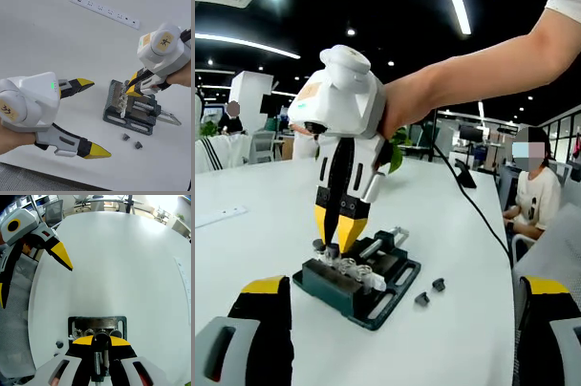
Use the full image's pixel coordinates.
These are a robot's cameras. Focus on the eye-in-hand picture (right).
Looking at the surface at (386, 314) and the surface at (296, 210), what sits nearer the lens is the surface at (386, 314).
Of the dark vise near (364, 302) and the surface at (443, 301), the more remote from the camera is the surface at (443, 301).
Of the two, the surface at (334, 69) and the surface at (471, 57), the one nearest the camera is the surface at (334, 69).
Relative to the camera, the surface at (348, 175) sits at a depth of 215 mm.
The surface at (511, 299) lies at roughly 229 mm from the camera.
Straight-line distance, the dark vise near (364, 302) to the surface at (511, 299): 213 mm.
